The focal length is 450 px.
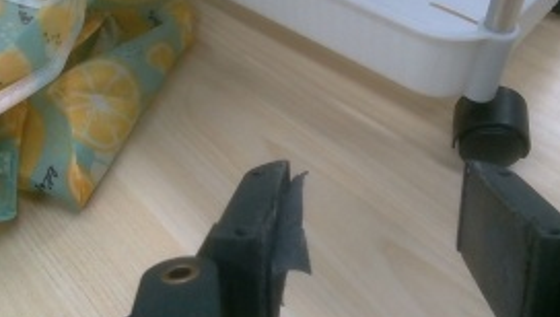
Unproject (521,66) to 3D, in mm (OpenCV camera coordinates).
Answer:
(148, -56, 259)

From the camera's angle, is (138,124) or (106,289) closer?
(106,289)

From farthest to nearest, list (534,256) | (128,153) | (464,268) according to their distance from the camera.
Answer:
(128,153), (464,268), (534,256)

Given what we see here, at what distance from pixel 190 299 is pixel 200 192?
0.164 metres

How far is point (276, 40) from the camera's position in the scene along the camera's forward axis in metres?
0.299

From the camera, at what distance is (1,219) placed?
0.713 feet

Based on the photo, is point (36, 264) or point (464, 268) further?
point (36, 264)

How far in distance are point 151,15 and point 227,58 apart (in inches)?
1.99

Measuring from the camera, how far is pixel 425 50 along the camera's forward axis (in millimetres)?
183

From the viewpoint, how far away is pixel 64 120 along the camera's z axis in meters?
0.227

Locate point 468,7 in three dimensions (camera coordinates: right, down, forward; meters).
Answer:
(0.108, -0.087, 0.247)

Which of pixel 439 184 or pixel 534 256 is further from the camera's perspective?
pixel 439 184

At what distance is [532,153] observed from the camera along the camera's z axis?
0.217 m

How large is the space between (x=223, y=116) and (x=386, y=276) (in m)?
0.128

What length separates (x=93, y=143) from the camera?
228mm

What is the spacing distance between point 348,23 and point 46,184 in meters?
0.157

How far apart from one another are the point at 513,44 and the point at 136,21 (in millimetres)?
212

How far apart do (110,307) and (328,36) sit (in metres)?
0.156

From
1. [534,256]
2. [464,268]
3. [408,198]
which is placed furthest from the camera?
[408,198]

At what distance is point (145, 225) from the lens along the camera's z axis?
0.217 metres

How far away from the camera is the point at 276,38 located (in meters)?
0.300

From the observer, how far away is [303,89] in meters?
0.265

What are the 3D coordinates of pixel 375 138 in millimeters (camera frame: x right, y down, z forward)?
(51, -10, 235)
